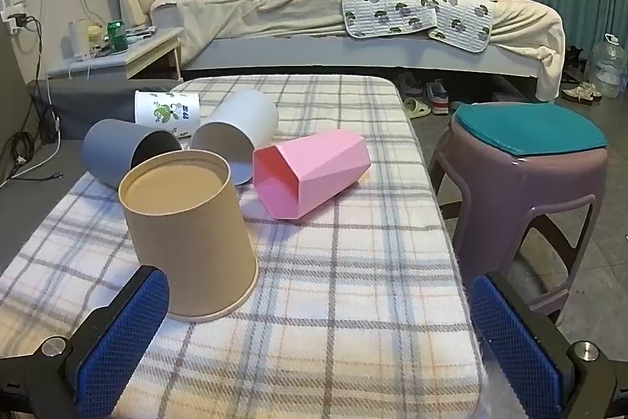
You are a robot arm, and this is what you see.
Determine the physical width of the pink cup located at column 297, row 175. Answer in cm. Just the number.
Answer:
5.7
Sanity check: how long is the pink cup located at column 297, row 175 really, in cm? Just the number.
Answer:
10.8
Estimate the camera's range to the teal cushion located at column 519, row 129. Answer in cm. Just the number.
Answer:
55.2
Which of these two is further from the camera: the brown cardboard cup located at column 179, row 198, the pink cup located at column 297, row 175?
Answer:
pink cup
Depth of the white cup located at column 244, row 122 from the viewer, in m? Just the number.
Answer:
0.337
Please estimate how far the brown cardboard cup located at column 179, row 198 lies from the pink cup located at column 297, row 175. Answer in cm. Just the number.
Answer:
9.6
